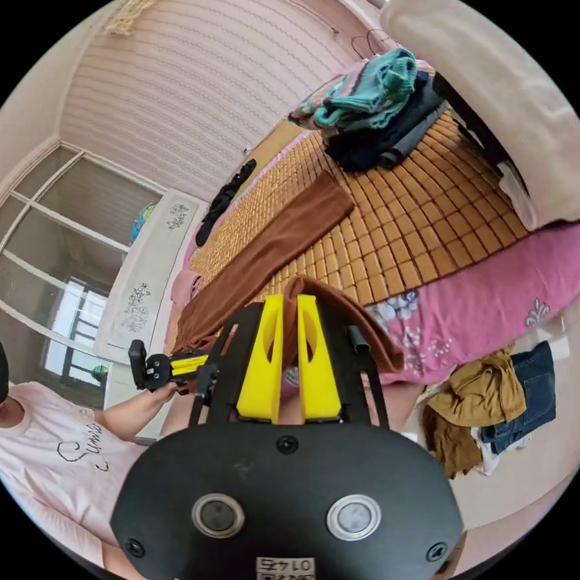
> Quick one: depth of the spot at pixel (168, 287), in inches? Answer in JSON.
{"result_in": 52.5}
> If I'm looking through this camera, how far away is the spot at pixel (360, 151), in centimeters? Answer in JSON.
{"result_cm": 29.8}
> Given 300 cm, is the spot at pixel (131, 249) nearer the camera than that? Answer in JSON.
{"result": true}
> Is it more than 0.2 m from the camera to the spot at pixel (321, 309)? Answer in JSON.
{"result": false}
